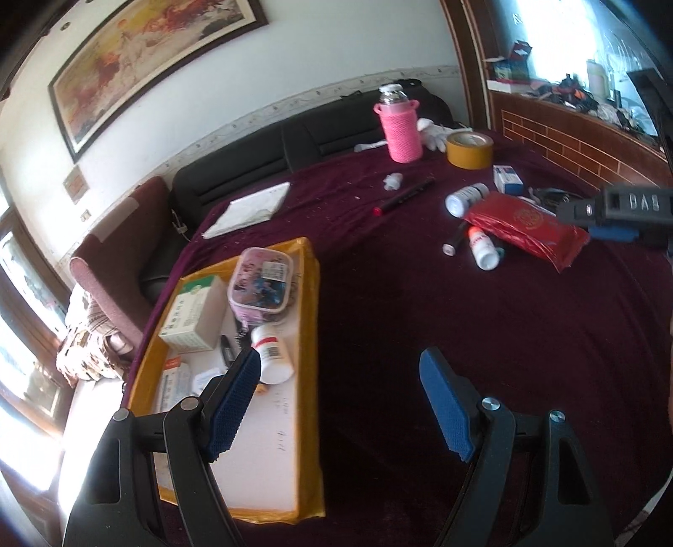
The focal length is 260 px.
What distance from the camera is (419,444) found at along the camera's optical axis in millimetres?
169

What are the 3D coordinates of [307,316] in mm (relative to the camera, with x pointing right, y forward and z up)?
(-30, 258, -33)

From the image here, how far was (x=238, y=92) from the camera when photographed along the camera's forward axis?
4.237 ft

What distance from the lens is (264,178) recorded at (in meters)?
1.437

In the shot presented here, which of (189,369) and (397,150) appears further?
(397,150)

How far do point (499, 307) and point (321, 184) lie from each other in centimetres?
47.1

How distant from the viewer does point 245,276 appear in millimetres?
298

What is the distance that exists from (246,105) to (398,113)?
142.9 centimetres

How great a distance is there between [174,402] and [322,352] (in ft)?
0.611

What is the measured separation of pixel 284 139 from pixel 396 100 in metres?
1.098

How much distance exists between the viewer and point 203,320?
0.975ft

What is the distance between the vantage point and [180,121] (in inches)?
51.58

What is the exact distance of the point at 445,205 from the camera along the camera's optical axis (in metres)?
0.375

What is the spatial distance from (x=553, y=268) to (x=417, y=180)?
31.0cm

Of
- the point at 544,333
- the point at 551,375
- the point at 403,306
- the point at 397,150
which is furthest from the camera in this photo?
the point at 397,150

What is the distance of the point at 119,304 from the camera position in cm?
100.0

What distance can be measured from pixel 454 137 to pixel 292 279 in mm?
471

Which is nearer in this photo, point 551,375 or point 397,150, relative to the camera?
point 551,375

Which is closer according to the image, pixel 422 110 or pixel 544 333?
pixel 544 333

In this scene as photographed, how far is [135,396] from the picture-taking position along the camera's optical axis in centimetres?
22.4

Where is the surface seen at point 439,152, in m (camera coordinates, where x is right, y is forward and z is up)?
(0.251, 0.541, 0.321)

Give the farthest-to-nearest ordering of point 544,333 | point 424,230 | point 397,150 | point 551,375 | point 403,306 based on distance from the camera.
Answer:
point 397,150, point 424,230, point 403,306, point 544,333, point 551,375

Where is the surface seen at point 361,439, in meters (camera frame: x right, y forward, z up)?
(0.020, 0.186, -0.128)
